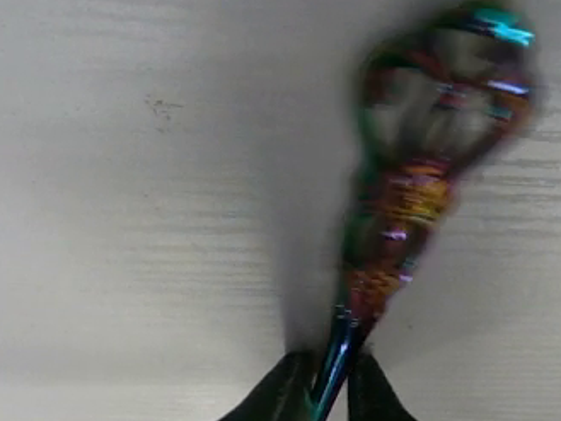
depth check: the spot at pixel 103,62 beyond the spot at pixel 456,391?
no

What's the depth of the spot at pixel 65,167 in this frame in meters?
about 0.109 m

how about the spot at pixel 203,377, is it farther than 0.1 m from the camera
yes

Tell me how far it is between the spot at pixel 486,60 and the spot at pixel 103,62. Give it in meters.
about 0.051 m

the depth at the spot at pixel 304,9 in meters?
about 0.087 m

